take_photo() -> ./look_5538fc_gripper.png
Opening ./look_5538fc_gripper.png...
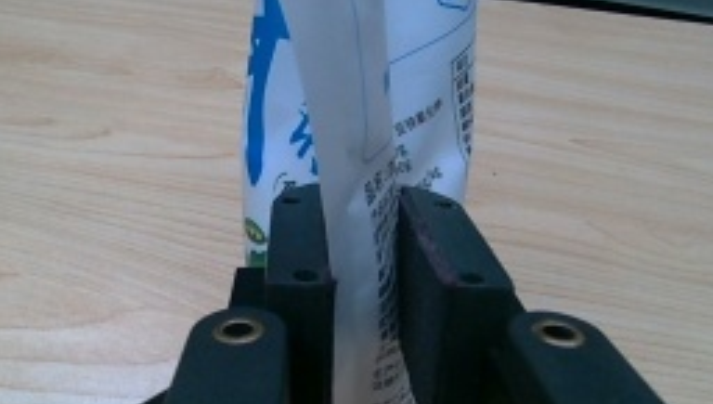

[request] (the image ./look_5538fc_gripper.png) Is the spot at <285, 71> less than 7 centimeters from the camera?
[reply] no
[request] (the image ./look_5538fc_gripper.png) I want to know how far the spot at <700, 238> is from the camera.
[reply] I'd estimate 25.6 centimeters.
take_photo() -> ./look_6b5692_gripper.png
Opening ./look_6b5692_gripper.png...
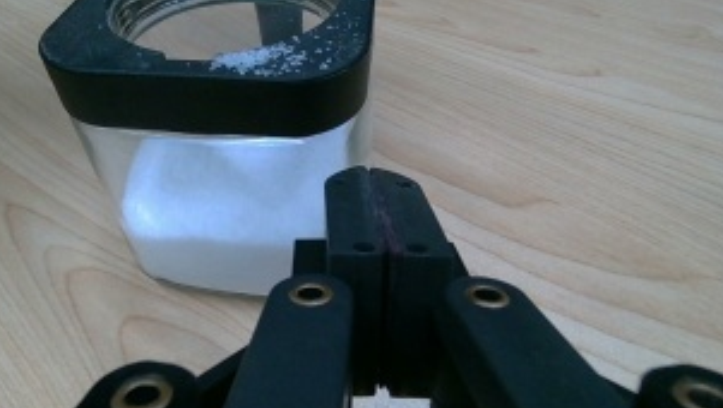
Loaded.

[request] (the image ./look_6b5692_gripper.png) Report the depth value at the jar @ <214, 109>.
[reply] The jar @ <214, 109> sits about 10.4 centimeters away.
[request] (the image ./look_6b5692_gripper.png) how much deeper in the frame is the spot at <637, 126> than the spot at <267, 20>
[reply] I'd say 7.7 centimeters.
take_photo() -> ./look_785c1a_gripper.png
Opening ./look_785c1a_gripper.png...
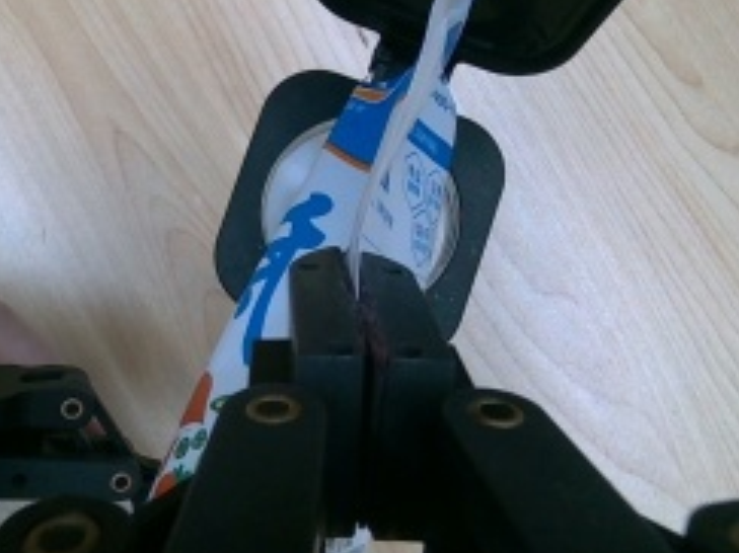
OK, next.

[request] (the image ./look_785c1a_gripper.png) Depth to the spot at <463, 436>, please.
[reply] Depth: 7.1 centimeters.
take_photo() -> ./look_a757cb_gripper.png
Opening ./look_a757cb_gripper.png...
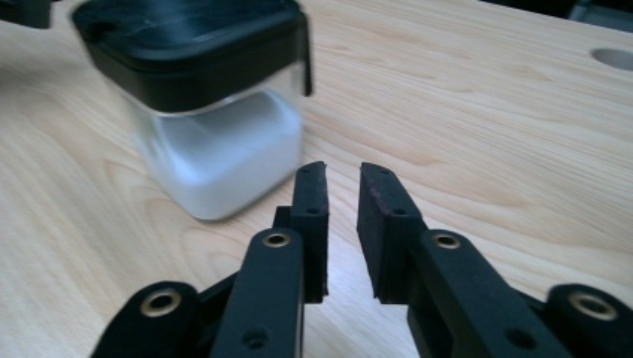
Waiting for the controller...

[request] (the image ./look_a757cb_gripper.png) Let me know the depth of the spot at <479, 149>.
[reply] Close to 20.5 centimeters.
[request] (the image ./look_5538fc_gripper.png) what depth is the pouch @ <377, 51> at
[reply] I'd say 8.1 centimeters.
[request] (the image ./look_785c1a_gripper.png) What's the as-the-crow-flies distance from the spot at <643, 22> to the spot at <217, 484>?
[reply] I get 29.9 centimeters.
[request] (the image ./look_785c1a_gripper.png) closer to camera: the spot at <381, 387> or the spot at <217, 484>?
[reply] It's the spot at <217, 484>.
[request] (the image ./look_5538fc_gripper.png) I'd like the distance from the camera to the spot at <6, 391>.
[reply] That's 18.0 centimeters.
